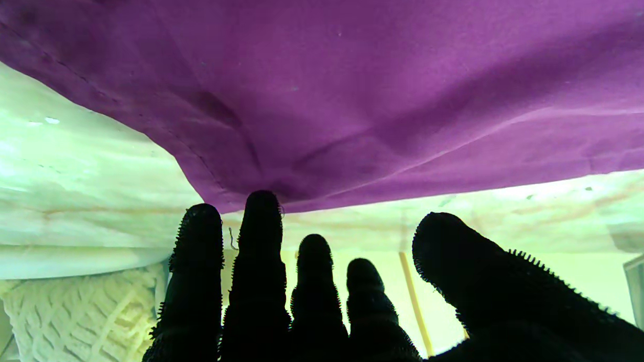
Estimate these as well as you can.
- is the point at column 12, row 214 nearer to camera compared to the point at column 130, row 167
= No.
- depth of the point at column 8, row 152
Measure in cm. Just the number.
= 14.3
- Give the depth of the point at column 212, row 169 relative to the camera. Measure in cm. Just the number.
= 14.2
- Looking at this photo, what's the depth of the point at column 462, row 156 in cm? Just the number.
= 14.0
- Determine whether the point at column 96, row 163 or the point at column 638, row 42 is closer to the camera.
= point at column 638, row 42
- Determine the distance from the point at column 12, row 214 to the point at column 96, row 163. Measure in cm. Just the number.
= 17.5
- Q: distance between the point at column 130, row 167 and the point at column 8, row 152 in cm? Just the number.
= 5.6
